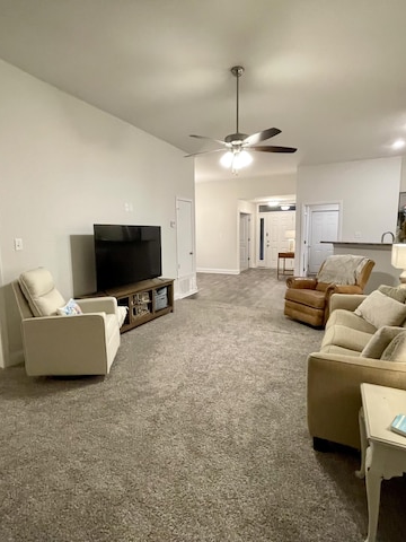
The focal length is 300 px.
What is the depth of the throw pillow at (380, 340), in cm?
181.7
